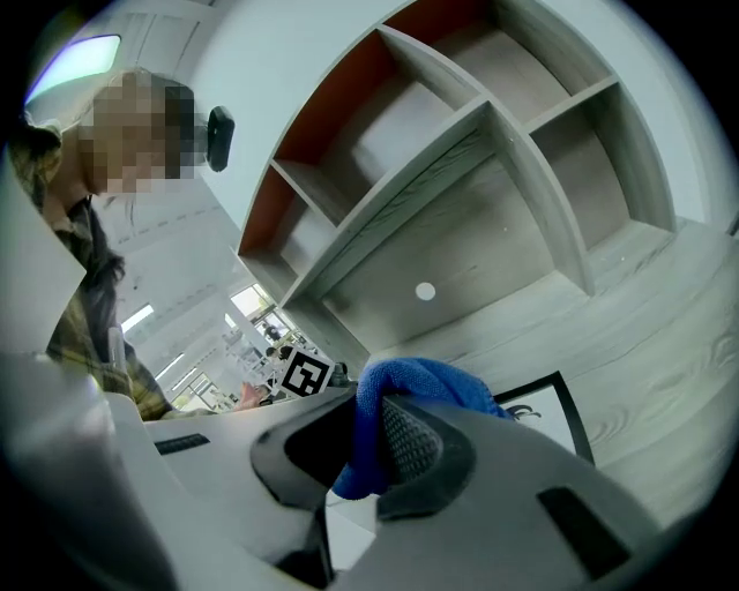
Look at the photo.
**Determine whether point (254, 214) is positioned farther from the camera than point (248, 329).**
no

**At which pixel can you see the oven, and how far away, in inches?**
I can't see the oven here.

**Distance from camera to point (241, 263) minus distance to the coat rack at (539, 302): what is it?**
I can't spot any coat rack.

